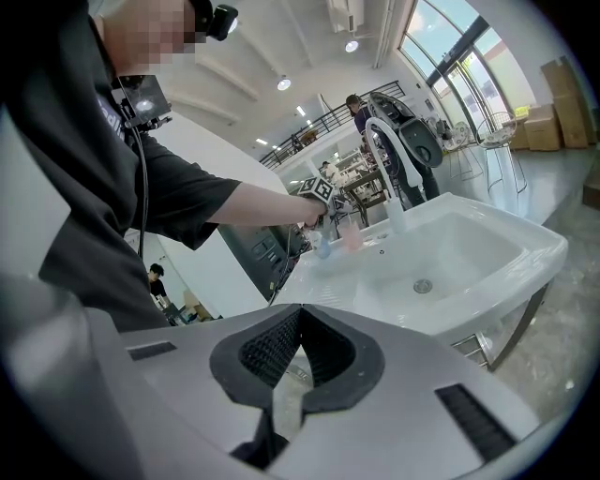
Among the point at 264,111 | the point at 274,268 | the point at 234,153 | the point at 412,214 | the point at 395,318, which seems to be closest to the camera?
the point at 395,318

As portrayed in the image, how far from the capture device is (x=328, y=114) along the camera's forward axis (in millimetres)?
5065

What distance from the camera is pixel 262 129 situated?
579.8cm

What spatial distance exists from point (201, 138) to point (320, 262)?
124.91 inches

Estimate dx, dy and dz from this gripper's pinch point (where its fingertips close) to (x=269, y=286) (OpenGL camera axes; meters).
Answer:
(-0.291, -0.418, -1.158)

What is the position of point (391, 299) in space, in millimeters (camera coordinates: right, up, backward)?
(297, -210, -401)

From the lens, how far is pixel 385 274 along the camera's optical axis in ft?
1.522

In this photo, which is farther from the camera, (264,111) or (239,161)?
(264,111)

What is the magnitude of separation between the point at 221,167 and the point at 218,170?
0.132 m

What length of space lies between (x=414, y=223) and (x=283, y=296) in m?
0.514

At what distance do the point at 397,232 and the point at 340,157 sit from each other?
7.172 m

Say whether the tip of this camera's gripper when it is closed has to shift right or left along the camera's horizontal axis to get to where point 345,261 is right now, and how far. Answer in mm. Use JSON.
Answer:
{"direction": "right", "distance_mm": 171}

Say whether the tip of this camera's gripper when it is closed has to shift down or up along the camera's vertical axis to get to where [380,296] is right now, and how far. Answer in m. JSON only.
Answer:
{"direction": "down", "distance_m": 0.156}

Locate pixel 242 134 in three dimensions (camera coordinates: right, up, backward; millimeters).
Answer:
(-2802, 4806, -5605)

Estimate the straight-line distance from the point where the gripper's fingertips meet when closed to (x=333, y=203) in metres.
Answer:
0.373

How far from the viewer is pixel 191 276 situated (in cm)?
66.0

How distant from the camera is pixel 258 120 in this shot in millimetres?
5359

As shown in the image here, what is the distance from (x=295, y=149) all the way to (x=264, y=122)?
2.138m

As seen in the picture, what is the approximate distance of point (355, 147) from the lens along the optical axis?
597.7 centimetres

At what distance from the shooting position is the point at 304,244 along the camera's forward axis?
90.53 inches

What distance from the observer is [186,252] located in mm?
681

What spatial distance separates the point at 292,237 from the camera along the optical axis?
2107 mm

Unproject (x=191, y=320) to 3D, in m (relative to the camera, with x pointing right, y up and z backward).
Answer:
(-1.664, -1.279, -1.647)

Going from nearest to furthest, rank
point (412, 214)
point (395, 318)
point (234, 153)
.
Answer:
point (395, 318)
point (412, 214)
point (234, 153)

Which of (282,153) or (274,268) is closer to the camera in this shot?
(274,268)

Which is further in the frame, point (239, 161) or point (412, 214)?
point (239, 161)

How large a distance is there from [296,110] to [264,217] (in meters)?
8.020
